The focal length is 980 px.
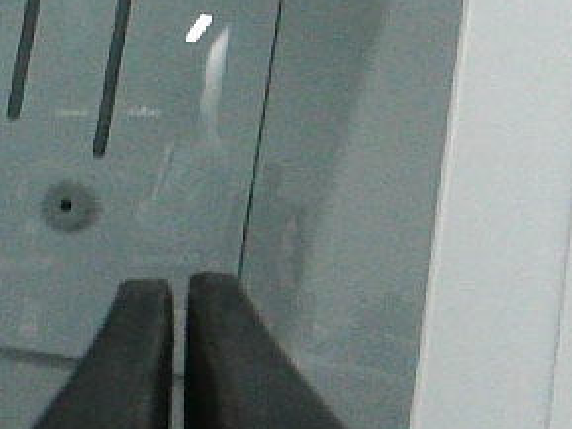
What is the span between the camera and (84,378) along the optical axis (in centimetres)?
9.4

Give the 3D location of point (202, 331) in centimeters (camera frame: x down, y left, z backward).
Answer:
(1.2, 0.9, -10.4)

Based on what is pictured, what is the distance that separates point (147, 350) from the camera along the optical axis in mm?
98

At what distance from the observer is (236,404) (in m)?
0.090

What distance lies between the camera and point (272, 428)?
8.6cm

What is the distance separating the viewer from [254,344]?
0.101 meters

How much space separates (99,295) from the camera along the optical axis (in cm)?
136.9

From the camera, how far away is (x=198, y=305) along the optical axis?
110 mm

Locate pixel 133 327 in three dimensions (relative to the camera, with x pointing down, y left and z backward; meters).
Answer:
(0.012, 0.016, -0.104)

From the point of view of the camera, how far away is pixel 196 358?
0.335 ft

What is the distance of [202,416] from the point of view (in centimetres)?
9.6
